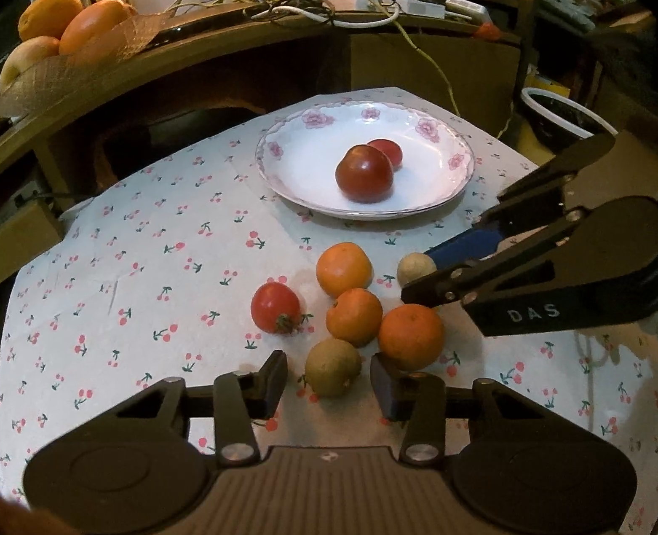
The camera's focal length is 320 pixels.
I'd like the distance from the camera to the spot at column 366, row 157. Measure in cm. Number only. 21.3
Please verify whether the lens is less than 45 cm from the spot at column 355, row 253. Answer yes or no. Yes
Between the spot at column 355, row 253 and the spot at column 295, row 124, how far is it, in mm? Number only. 174
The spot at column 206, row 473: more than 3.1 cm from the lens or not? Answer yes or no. Yes
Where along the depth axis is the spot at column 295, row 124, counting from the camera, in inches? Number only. 11.2
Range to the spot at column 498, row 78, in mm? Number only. 490
